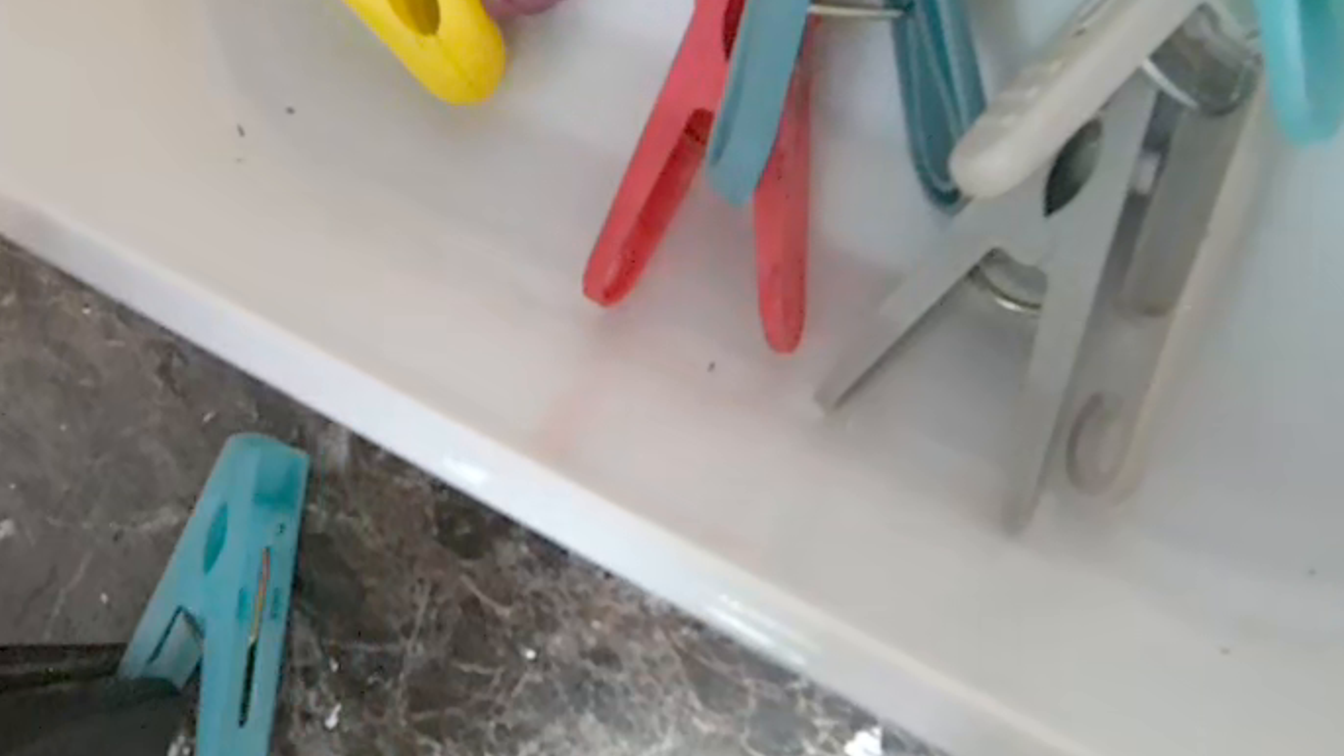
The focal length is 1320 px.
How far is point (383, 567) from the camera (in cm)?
21.2
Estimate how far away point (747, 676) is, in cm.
18.7
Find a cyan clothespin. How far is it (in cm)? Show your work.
Location: (212, 625)
Edges: (142, 619), (284, 638)
Apparent size = √((284 − 142)² + (638 − 619)²) = 143 px
Physical size ≈ 2.4 cm
Distance from the camera = focal length × physical size / apparent size = 1320 × 2.4 / 143 = 22.2 cm
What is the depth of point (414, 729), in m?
0.208
